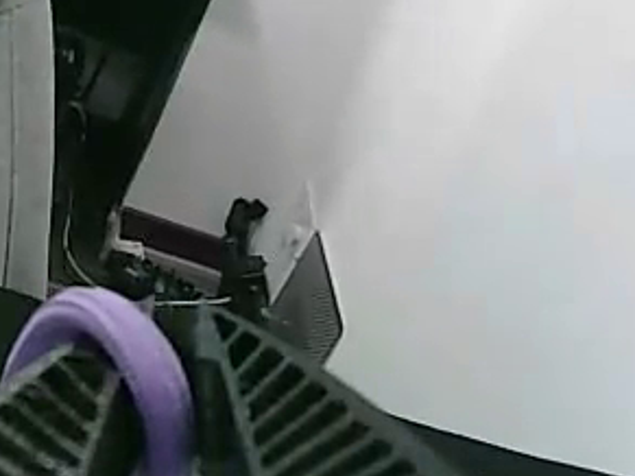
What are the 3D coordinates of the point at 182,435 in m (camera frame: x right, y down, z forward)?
(-0.016, 0.023, 0.117)

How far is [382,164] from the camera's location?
152.1 cm

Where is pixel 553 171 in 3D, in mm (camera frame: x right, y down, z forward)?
(250, -72, 1068)

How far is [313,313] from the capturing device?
1585 millimetres

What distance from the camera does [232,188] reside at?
6.724ft

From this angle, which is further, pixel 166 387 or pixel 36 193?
pixel 36 193

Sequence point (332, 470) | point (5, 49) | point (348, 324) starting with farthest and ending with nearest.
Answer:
point (348, 324), point (5, 49), point (332, 470)

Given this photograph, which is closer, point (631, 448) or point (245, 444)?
point (245, 444)

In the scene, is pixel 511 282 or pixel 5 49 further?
pixel 511 282

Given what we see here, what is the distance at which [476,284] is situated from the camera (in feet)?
3.758

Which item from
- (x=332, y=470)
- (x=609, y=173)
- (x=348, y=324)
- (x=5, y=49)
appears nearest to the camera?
(x=332, y=470)

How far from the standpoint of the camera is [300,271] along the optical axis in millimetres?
1706

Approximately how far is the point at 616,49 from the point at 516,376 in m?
0.351

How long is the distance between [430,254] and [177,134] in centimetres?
88.8

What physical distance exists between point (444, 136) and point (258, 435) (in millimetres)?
1271

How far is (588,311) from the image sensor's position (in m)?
0.943

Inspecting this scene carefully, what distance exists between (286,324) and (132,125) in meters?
0.623

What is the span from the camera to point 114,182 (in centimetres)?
207.9

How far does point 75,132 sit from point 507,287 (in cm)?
123.6

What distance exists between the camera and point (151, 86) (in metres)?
1.982

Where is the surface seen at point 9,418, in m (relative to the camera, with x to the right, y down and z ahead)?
(-0.032, 0.019, 0.103)

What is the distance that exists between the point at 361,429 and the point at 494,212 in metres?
1.078

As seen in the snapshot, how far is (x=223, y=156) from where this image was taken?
2018 mm
